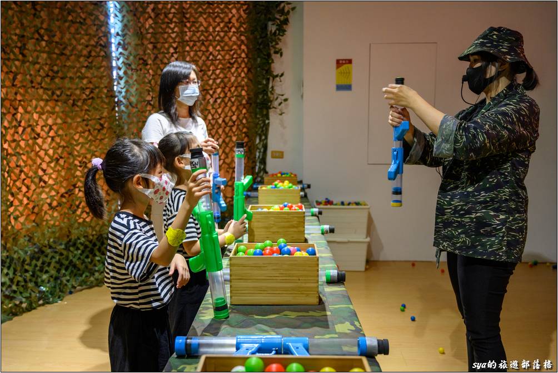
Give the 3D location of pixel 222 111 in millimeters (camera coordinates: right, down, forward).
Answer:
(-576, -763, 4656)

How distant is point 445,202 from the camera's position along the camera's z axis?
180 centimetres

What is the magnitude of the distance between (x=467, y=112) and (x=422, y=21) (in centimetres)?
304

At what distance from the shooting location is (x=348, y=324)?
138 centimetres

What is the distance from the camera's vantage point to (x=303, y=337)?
1.26 m

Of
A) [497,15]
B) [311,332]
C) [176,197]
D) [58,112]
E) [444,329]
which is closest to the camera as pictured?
[311,332]

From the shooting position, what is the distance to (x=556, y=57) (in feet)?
14.9

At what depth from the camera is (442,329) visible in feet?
10.2

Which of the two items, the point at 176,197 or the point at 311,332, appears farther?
the point at 176,197

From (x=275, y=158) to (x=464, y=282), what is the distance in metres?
3.42

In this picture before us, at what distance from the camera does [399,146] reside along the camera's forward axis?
6.19 ft

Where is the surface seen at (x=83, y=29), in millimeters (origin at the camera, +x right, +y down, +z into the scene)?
(-1643, -1312, 3826)

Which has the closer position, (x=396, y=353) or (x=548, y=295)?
(x=396, y=353)

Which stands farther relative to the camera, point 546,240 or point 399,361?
point 546,240

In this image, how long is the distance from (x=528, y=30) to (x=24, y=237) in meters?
4.90

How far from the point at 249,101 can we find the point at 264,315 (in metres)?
3.58

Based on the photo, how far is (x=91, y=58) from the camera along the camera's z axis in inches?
153

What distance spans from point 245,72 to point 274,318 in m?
3.66

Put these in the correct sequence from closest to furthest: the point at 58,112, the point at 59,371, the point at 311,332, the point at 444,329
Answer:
the point at 311,332 < the point at 59,371 < the point at 444,329 < the point at 58,112

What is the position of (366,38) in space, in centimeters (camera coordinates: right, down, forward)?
(88, -148, 459)

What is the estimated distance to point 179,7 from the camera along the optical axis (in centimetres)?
436

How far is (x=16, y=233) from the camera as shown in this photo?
3412 mm

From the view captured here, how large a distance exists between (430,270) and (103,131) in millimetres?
3359
